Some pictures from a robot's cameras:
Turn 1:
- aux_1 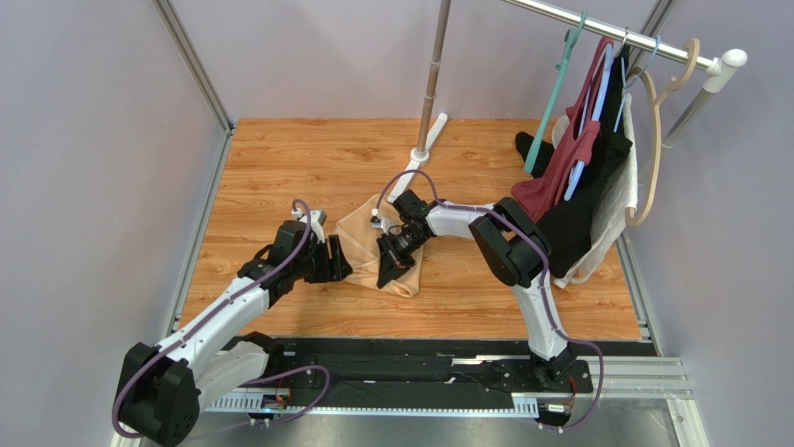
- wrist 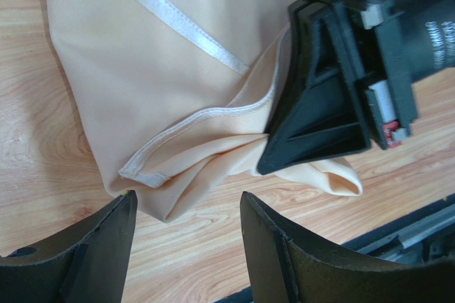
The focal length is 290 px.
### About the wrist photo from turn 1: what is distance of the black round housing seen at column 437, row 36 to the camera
about 0.151m

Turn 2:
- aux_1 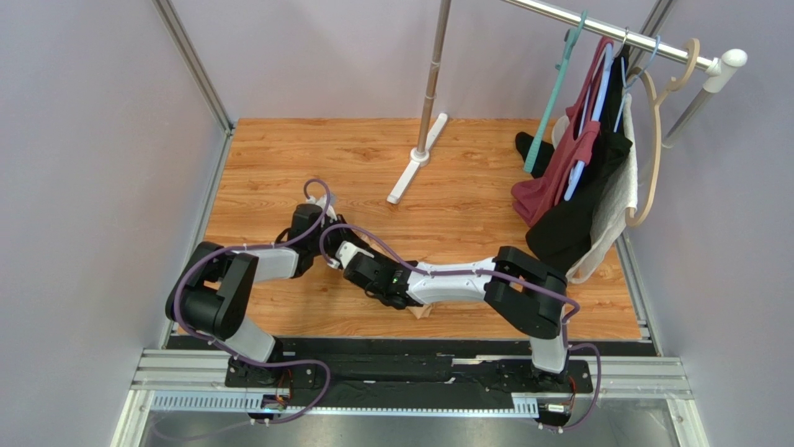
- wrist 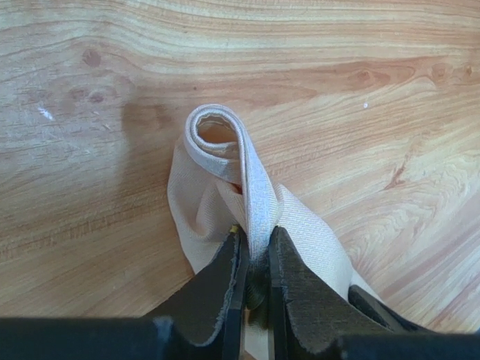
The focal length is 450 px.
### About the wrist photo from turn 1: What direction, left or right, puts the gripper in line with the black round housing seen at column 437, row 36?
right

